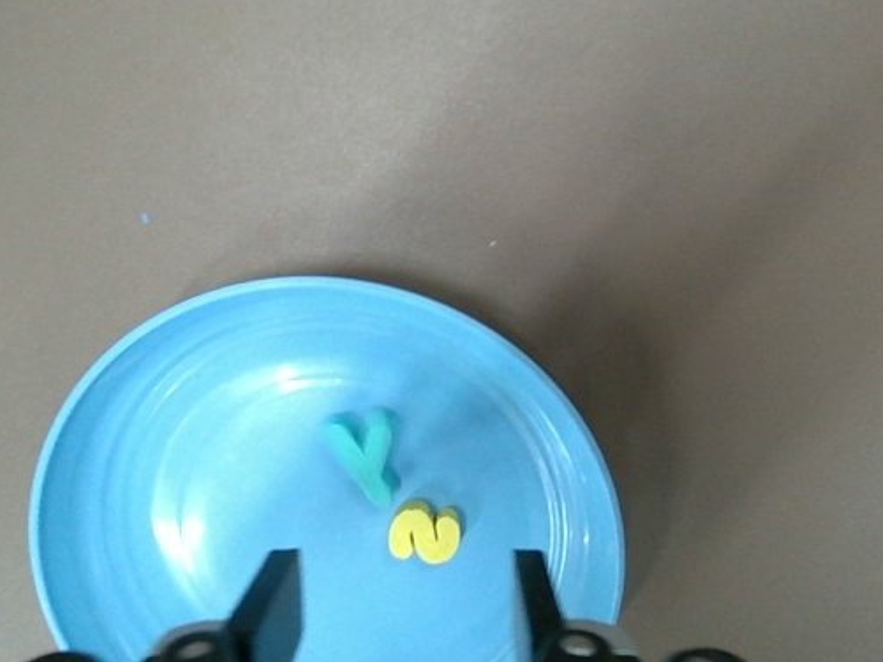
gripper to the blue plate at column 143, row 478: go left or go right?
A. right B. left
B
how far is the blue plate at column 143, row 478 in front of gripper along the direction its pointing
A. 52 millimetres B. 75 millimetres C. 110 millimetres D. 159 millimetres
B
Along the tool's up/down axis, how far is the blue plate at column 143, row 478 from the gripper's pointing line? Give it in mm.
2 millimetres up.
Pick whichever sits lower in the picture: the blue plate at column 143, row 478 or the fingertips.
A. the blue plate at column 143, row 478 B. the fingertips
B
